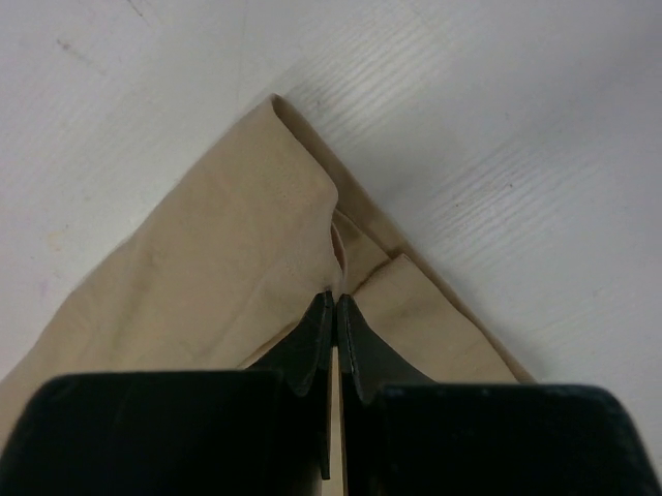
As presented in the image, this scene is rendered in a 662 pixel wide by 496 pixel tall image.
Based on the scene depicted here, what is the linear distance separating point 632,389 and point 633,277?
6.5 centimetres

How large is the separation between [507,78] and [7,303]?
0.317 m

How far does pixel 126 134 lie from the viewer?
0.210 metres

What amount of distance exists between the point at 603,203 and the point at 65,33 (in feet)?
0.890

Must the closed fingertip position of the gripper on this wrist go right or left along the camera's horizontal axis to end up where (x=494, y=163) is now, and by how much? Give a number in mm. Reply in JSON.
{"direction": "right", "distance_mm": 74}

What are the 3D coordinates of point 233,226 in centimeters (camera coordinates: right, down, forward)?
(-5.4, -1.4, 20.6)

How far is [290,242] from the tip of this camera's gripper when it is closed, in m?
0.062

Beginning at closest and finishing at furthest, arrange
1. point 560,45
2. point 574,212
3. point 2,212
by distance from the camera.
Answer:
point 560,45 → point 574,212 → point 2,212

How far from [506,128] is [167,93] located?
0.163 m

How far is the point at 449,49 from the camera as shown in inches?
6.94

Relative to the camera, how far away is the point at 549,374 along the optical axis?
0.219 meters

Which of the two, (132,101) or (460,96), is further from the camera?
(132,101)

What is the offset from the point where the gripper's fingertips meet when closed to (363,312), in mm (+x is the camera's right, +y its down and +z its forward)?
(14, 12, 61)

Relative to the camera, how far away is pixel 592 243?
19.4 centimetres

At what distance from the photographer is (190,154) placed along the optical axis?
0.208m

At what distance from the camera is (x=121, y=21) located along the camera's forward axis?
0.630 feet

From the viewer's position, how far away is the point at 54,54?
0.202m

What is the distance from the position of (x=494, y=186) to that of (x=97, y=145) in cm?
20.5

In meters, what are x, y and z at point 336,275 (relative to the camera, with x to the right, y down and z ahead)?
(-0.001, 0.010, 0.202)

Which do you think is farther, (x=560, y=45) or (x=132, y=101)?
(x=132, y=101)

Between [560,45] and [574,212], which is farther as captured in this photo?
[574,212]

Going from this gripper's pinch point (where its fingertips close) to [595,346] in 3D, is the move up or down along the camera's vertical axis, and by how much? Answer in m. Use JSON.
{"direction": "down", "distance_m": 0.030}

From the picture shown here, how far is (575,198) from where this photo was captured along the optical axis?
189mm

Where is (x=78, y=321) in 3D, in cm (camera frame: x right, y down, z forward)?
(-16.0, 4.1, 24.7)

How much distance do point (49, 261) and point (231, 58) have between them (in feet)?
0.545

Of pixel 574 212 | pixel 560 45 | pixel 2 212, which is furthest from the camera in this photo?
pixel 2 212

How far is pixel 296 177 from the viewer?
192mm
